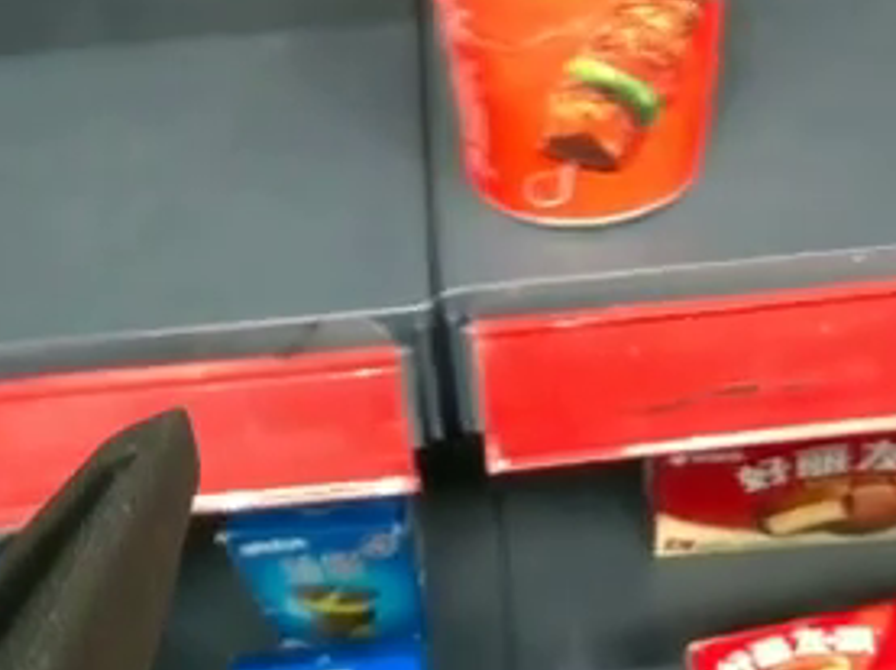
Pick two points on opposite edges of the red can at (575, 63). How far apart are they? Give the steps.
True size ≈ 6.8 cm
Edges: (451, 63), (716, 63)
Size in the image = 716 - 451 = 265 px
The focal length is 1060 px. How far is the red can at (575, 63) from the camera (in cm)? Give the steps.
Distance from the camera = focal length * true size / size in the image = 1060 * 6.8 / 265 = 27.2 cm
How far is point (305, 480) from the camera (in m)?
0.289
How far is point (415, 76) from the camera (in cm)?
33.6
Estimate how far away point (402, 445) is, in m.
0.287
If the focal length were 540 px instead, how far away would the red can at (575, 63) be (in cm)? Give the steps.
Distance from the camera = focal length * true size / size in the image = 540 * 6.8 / 265 = 13.9 cm
